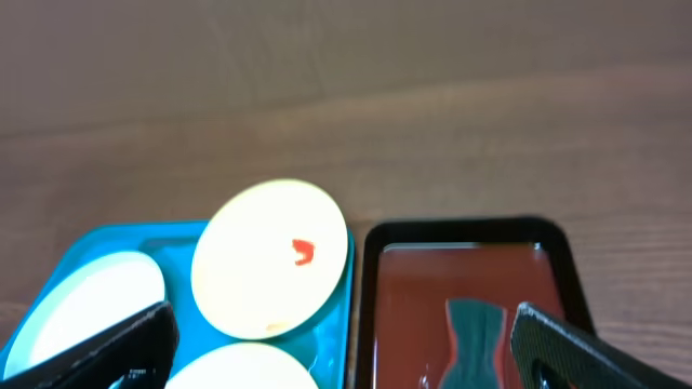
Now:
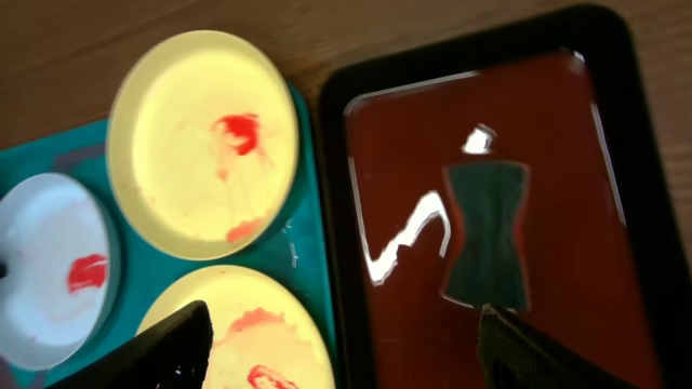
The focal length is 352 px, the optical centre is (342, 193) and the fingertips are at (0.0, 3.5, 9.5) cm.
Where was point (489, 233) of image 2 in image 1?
[475, 351]
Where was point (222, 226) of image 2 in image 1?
[265, 315]
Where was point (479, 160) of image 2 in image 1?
[473, 299]
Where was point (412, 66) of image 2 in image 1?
[432, 230]
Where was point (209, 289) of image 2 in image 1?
[239, 360]
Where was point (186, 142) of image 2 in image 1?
[258, 247]
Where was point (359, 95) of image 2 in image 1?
[392, 243]
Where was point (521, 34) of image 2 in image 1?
[503, 226]
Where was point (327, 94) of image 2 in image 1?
[371, 237]
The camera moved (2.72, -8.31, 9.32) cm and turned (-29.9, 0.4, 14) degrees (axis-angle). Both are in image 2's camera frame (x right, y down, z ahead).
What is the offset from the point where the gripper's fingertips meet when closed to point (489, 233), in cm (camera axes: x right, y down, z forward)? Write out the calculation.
Same point in image 1: (475, 351)
Lens distortion: small
Corrected for the turn = (475, 351) rotated by (29.9, -0.4, -14) degrees = (474, 126)
Shift in y = 126 - 233 = -107 px
Pixels from centre = 126 - 193 = -67 px
Depth = (focal length · move down - pixels from centre · move ahead) / shift = (352 · (-8.31) - (-67) · 9.32) / (-107) = (-2925.12 - (-624.44)) / (-107) = -2300.68 / (-107) = 21.5 cm
Right of the camera = (x - centre x) · depth / focal length = (489 - 342) · 21.5 / 352 = 9.0 cm
Down from the camera = (y - centre y) · depth / focal length = (233 - 193) · 21.5 / 352 = 2.4 cm
From the fingertips = (right, down, depth) - fingertips = (9.0, 2.4, 21.5) - (0.0, 3.5, 9.5) = (9.0, -1.1, 12.0) cm
Between the fingers? no
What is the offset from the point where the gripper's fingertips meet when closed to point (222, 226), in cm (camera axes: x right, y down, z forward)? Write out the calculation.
Same point in image 1: (265, 315)
Lens distortion: small
Corrected for the turn = (265, 315) rotated by (29.9, -0.4, -14) degrees = (274, 142)
Shift in y = 142 - 226 = -84 px
Pixels from centre = 142 - 193 = -51 px
Depth = (focal length · move down - pixels from centre · move ahead) / shift = (352 · (-8.31) - (-51) · 9.32) / (-84) = (-2925.12 - (-475.32)) / (-84) = -2449.8 / (-84) = 29.2 cm
Right of the camera = (x - centre x) · depth / focal length = (222 - 342) · 29.2 / 352 = -10.0 cm
Down from the camera = (y - centre y) · depth / focal length = (226 - 193) · 29.2 / 352 = 2.7 cm
From the fingertips = (right, down, depth) - fingertips = (-10.0, 2.7, 29.2) - (0.0, 3.5, 9.5) = (-10.0, -0.8, 19.7) cm
Between the fingers? no
